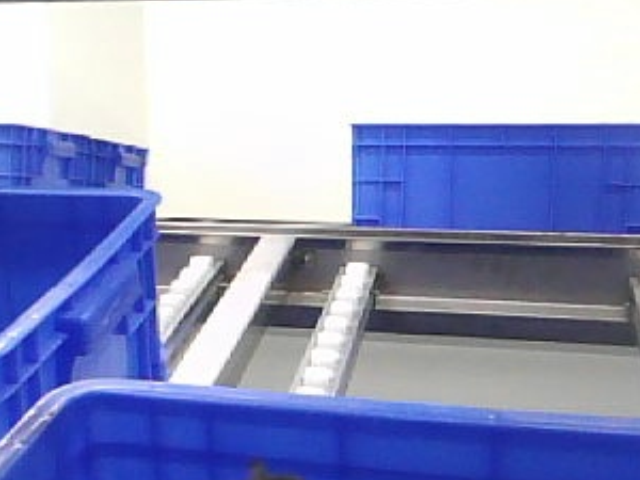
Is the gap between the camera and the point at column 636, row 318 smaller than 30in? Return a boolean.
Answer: false
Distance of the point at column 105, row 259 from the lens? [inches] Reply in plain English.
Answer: 27.5in from the camera.
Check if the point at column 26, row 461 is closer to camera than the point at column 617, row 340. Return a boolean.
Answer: true
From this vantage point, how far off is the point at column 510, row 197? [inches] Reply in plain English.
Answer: Roughly 59.3in.
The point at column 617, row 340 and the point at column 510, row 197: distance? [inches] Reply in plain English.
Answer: Approximately 16.1in.
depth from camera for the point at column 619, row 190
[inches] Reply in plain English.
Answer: Its depth is about 58.2in.
